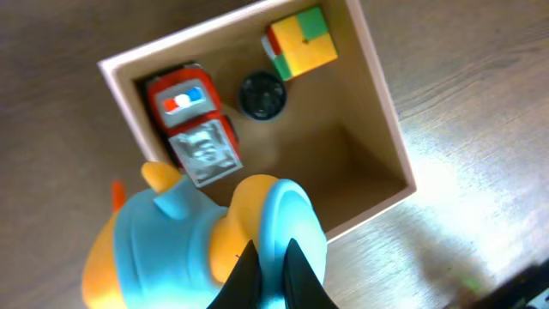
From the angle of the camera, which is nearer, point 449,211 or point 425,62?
point 425,62

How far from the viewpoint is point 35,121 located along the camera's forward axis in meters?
0.260

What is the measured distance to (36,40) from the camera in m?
0.253

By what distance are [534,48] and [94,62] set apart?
0.550 m

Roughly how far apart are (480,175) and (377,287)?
21.2 cm

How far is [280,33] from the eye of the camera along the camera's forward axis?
0.817 ft

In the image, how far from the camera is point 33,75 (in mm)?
255

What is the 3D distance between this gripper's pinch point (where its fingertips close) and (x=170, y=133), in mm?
156

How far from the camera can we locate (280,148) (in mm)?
313

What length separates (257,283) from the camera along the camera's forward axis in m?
0.070

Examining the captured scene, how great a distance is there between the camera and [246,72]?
0.295m

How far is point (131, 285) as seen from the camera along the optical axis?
0.357 feet

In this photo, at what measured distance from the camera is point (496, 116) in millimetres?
381

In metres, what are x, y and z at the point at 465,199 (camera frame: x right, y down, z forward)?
(0.265, 0.062, 0.385)

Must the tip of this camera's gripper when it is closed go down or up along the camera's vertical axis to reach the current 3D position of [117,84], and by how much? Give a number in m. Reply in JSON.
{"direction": "up", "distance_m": 0.080}

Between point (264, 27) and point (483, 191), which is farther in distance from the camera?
point (483, 191)

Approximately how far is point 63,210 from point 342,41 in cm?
31.3

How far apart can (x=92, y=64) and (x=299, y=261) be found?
28.8 centimetres

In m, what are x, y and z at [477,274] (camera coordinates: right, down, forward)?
(0.298, 0.175, 0.406)

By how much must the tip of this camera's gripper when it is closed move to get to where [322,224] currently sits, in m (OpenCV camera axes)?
(0.044, 0.030, 0.162)

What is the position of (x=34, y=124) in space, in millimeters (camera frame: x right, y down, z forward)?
(-227, -29, 260)

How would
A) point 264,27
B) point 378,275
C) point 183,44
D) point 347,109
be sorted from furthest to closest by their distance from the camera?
point 378,275, point 347,109, point 264,27, point 183,44

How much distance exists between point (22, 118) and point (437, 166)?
468 millimetres

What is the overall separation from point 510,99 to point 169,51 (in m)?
0.444

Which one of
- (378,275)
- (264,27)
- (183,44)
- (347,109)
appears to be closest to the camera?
(183,44)

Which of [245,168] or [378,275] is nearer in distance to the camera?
[245,168]

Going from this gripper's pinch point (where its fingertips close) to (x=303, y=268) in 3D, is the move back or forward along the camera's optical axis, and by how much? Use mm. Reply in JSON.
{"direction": "back", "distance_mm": 24}
